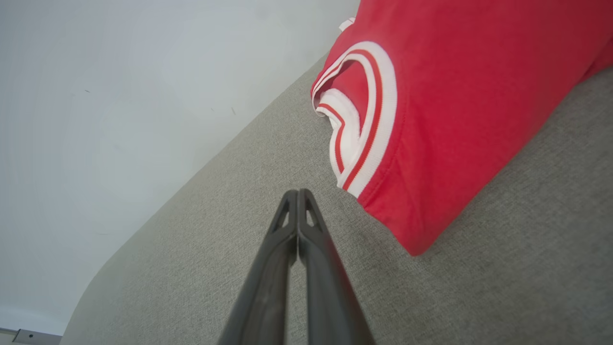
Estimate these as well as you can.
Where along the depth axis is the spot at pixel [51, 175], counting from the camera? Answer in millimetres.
550
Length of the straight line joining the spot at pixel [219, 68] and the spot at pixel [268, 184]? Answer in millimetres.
362
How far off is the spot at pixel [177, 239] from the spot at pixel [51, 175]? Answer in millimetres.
534
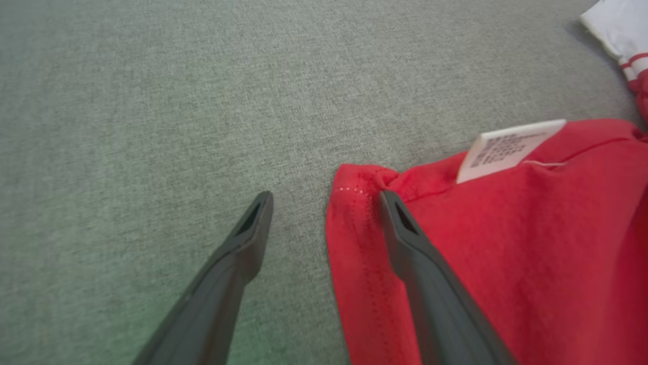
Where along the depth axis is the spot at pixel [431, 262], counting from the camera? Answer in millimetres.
73
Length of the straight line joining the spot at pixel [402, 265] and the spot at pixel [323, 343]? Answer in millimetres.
43
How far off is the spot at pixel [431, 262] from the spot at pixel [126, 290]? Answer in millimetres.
108
